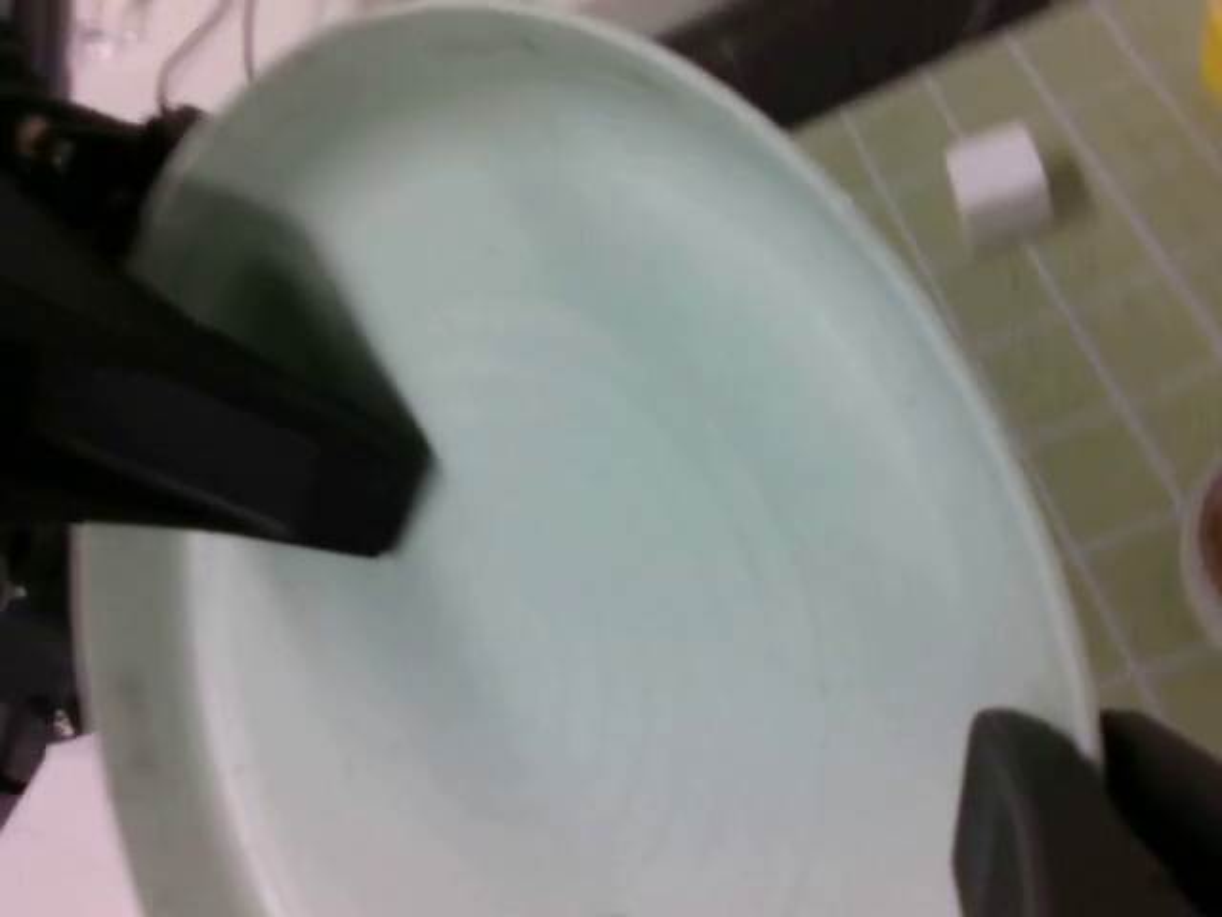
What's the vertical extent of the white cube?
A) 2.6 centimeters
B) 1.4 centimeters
A
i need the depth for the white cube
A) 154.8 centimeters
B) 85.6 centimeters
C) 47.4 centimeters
C
